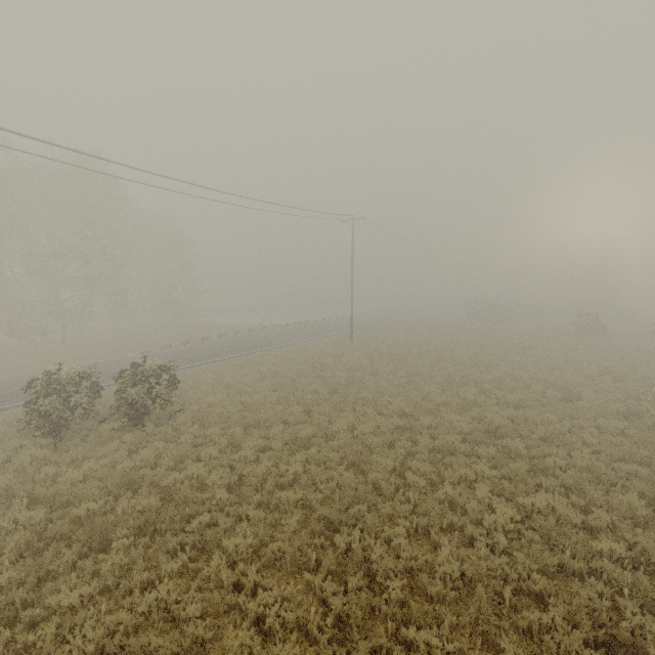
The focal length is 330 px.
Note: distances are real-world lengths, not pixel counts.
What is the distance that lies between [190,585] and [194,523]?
1.37 metres

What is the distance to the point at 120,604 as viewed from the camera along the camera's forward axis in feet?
19.5

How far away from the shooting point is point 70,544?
300 inches

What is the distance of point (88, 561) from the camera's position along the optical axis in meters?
6.82

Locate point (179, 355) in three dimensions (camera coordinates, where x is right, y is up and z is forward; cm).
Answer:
(-1191, -227, 2638)

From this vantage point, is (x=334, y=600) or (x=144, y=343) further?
(x=144, y=343)

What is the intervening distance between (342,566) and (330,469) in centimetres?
411

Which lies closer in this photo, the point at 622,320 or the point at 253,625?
the point at 253,625

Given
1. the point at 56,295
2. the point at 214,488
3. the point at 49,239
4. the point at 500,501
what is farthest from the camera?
the point at 56,295

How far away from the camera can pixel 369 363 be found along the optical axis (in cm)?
2284

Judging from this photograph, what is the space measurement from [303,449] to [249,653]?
6442mm

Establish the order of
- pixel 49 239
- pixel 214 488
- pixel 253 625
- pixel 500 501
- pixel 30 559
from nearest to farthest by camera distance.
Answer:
pixel 253 625 < pixel 30 559 < pixel 500 501 < pixel 214 488 < pixel 49 239

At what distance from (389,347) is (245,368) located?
42.5 feet

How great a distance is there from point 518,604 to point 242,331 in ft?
111

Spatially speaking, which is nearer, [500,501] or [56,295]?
[500,501]

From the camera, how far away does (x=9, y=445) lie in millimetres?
11750

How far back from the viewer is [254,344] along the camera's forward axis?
3127 cm

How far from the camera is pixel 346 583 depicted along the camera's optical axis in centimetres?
640

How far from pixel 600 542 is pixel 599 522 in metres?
0.88
